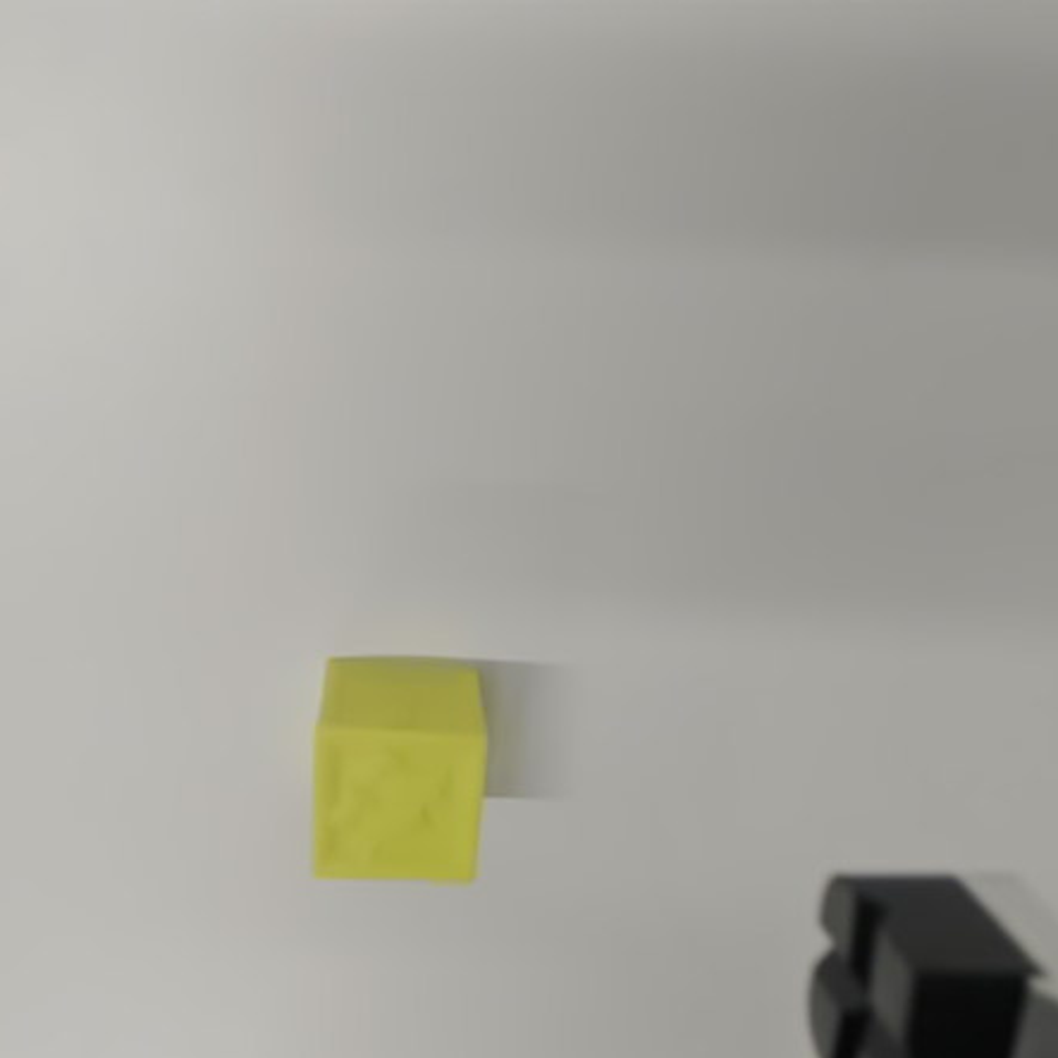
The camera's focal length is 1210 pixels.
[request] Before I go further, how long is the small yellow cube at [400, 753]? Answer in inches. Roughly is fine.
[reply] Probably 3 in.
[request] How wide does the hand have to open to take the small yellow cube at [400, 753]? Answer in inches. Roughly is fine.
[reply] I'd estimate 2 in.
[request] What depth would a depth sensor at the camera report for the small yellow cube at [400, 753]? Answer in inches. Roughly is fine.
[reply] It's roughly 15 in from the lens.
